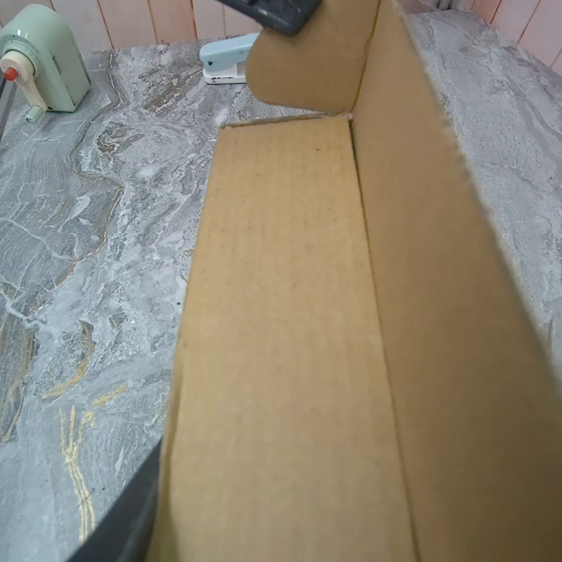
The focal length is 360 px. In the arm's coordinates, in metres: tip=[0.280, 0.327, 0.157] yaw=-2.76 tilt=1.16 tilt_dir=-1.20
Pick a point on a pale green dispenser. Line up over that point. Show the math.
Pale green dispenser: pixel (42, 62)
Going straight down, the gripper lands at: (278, 505)
Gap right in the picture ≈ -0.253 m
Gap up in the picture ≈ 0.348 m
Picture right, in the arm's axes = (cos(yaw), sin(yaw)) = (cos(-2.76), sin(-2.76)) = (-0.928, -0.372)
Picture up, in the arm's axes = (-sin(yaw), cos(yaw)) = (0.372, -0.928)
Move = gap right × picture right + gap up × picture up = -0.253 × (-0.928, -0.372) + 0.348 × (0.372, -0.928) = (0.364, -0.229) m
Goal = tip + move = (0.280, 0.327) + (0.364, -0.229) = (0.644, 0.098) m
Distance to move = √(0.364² + (-0.229)²) = 0.430 m
Lined up before the move (within 0.02 m)? 0.430 ≥ 0.02, so no
